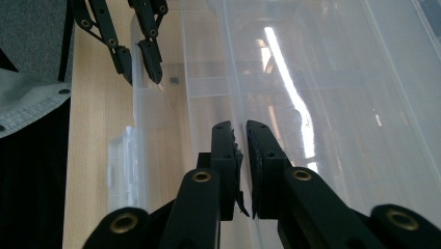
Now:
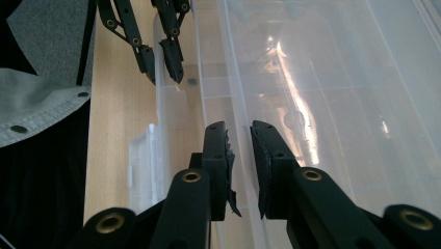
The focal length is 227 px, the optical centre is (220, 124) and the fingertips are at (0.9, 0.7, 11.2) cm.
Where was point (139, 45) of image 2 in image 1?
[116, 46]
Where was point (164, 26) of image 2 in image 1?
[142, 27]
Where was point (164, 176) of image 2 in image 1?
[140, 178]
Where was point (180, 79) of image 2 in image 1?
[159, 80]
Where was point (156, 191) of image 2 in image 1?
[132, 192]
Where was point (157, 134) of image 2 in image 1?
[133, 136]
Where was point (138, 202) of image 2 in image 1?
[117, 202]
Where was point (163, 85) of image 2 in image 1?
[140, 87]
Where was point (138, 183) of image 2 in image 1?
[117, 183]
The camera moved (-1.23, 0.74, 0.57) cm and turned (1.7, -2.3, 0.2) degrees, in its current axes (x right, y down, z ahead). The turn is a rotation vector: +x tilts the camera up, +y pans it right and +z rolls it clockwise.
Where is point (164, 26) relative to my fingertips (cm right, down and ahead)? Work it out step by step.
Match in image 1: (142, 27)
Lens distortion: small, but there's too little parallax to triangulate reliably
Depth by eye ≈ 20.1 cm
Right of the camera = (x − centre x) × depth ÷ focal length = (164 − 220) × 20.1 ÷ 227 = -5.0 cm
Down from the camera = (y − centre y) × depth ÷ focal length = (26 − 124) × 20.1 ÷ 227 = -8.7 cm
Offset = (right, down, depth) − fingertips = (-5.0, -8.7, 20.1) − (0.9, 0.7, 11.2) = (-5.9, -9.4, 8.9) cm
Is that point where the fingertips would close? no
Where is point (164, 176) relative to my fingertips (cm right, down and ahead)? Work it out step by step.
Match in image 1: (140, 178)
Lens distortion: small
Without the rotation = (140, 178) rotated by (-1.7, 2.3, -0.2) degrees = (150, 185)
Disparity in x = 150 − 164 = -14 px
Pixels from centre = 150 − 220 = -70 px
Depth = (focal length × move right − pixels from centre × move ahead) ÷ disparity = (227 × (-1.23) − (-70) × 0.57) ÷ (-14) = (-279.21 − (-39.9)) ÷ (-14) = -239.31 ÷ (-14) = 17.1 cm
Right of the camera = (x − centre x) × depth ÷ focal length = (164 − 220) × 17.1 ÷ 227 = -4.2 cm
Down from the camera = (y − centre y) × depth ÷ focal length = (176 − 124) × 17.1 ÷ 227 = 3.9 cm
Offset = (right, down, depth) − fingertips = (-4.2, 3.9, 17.1) − (0.9, 0.7, 11.2) = (-5.1, 3.2, 5.9) cm
Is that point where the fingertips would close? no
